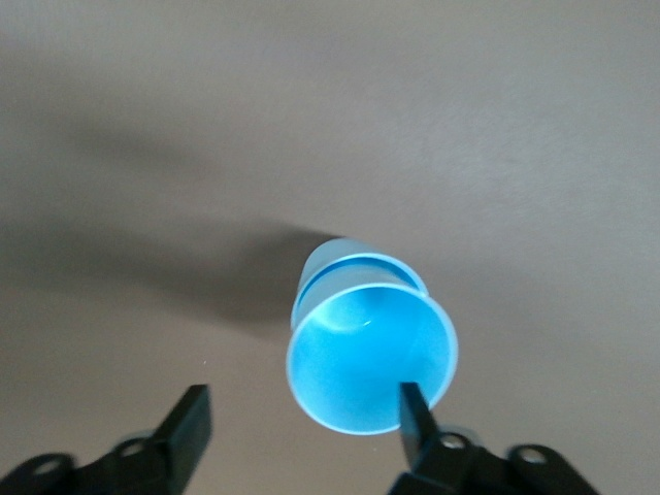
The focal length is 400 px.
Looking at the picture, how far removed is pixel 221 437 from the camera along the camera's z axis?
0.317m

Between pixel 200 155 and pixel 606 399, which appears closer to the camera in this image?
pixel 200 155

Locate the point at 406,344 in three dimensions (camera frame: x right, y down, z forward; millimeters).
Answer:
(45, 58, 240)

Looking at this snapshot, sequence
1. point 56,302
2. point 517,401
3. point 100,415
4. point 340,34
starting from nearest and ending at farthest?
1. point 340,34
2. point 56,302
3. point 100,415
4. point 517,401

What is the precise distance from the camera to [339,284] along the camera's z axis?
0.691ft

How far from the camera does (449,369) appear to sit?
0.663 ft

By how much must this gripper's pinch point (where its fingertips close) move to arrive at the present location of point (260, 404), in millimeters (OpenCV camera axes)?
(-46, 63, 149)

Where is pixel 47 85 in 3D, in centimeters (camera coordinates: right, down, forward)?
(-17.7, -10.2, 24.5)

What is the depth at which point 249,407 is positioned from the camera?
1.026 ft

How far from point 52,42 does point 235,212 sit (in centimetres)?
14.8

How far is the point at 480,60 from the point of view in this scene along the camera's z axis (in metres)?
0.262

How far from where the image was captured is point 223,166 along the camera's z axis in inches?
10.47

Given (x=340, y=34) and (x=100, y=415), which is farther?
(x=100, y=415)

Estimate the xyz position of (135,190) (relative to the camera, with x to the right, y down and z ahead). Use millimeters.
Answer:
(-132, -39, 265)

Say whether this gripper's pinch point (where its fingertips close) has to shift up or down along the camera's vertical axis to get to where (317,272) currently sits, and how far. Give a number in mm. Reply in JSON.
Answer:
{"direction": "up", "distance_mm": 45}

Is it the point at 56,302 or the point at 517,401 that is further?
the point at 517,401

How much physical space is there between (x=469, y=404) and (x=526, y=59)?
264mm

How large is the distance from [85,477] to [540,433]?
1.171ft

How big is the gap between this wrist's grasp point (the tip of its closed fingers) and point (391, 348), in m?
0.097

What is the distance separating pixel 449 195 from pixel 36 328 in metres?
0.311

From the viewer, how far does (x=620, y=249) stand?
306mm

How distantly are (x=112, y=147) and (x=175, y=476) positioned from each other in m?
0.217

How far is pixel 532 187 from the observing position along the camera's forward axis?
287 mm

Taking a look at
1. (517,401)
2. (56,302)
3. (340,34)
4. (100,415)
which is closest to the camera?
(340,34)

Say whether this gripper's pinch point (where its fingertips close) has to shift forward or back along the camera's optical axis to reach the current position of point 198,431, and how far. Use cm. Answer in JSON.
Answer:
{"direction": "back", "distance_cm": 2.6}

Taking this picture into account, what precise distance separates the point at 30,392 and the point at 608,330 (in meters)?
0.456

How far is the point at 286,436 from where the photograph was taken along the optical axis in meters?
0.321
